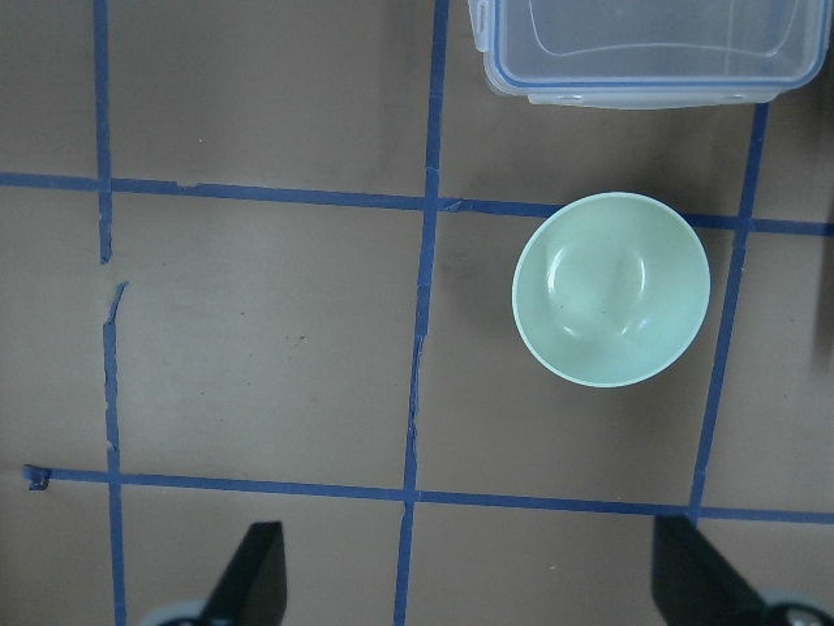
How far are you from the mint-green bowl seen at 613,274? Measure from the fingertips. I need it in inches.
=> Around 13.5 inches, I'd say.
